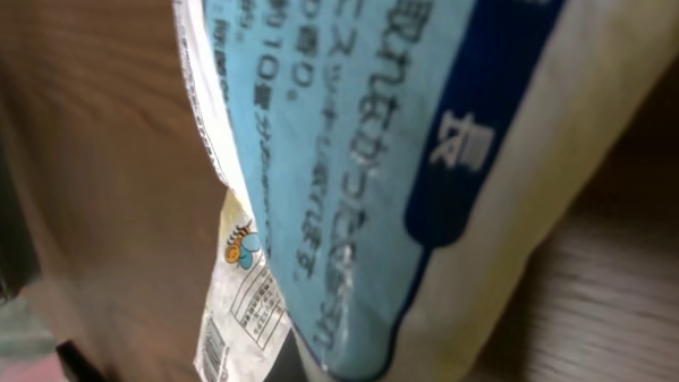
Q: Work out how far the spot at pixel column 670, row 372 is from the camera's viewpoint. (Unit: cm) Round it.
A: 9 centimeters
Q: What is the Euclidean distance between the spot at pixel column 15, row 196 and the spot at pixel column 670, row 372? (Unit: cm) Round it.
A: 67 centimeters
Q: Report the depth value at the spot at pixel column 15, row 196. (Unit: cm) Round it.
A: 50 centimeters
Q: How far from the camera would you say the spot at pixel column 93, row 20 is? (Unit: cm) Round it.
A: 22 centimeters
Q: Q: distance between the spot at pixel column 69, row 266 and the spot at pixel column 556, row 347? (Unit: cm) Round it.
A: 51 centimeters
Q: If you measured from the camera, would the spot at pixel column 69, row 266 or the spot at pixel column 576, row 288 be closer?
A: The spot at pixel column 576, row 288
